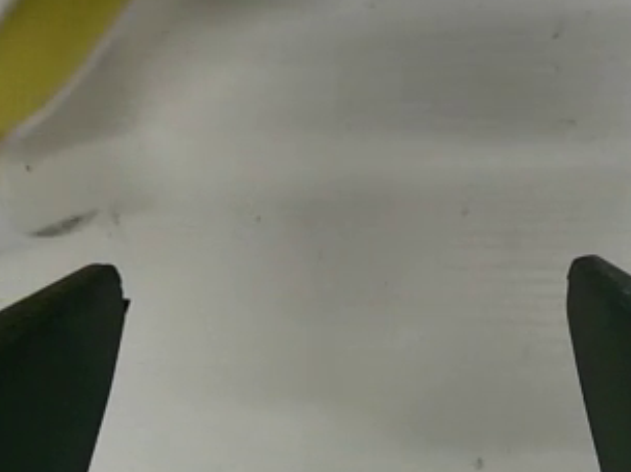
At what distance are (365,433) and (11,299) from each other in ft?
0.417

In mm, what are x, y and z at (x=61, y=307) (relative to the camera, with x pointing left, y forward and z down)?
(37, 124, 10)

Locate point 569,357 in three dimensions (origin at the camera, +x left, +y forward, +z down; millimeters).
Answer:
(-72, 227, 34)

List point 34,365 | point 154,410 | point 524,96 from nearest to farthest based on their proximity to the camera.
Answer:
point 34,365
point 524,96
point 154,410

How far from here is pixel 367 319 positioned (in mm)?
243

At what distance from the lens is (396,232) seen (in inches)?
9.03

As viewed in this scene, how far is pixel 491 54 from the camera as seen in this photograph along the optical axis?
0.202 metres

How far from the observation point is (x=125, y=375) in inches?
11.02

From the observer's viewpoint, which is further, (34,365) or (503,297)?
(503,297)

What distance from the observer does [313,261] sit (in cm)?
24.1

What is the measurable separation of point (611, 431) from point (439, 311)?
0.368ft

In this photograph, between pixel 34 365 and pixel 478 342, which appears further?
pixel 478 342

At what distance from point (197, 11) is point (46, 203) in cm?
8.4

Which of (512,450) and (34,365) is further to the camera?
(512,450)

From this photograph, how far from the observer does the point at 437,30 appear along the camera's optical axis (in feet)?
0.670

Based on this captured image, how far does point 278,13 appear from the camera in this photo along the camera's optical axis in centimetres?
21.6

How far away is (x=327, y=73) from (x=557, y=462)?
0.132 metres

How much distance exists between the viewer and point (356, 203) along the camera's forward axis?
230 millimetres

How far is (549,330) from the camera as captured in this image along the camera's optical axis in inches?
8.89

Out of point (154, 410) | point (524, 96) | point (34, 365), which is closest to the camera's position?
point (34, 365)

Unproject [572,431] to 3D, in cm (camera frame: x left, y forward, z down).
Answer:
(-7.5, 23.5, 5.6)

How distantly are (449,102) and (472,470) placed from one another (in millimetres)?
115

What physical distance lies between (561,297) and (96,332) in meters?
0.133
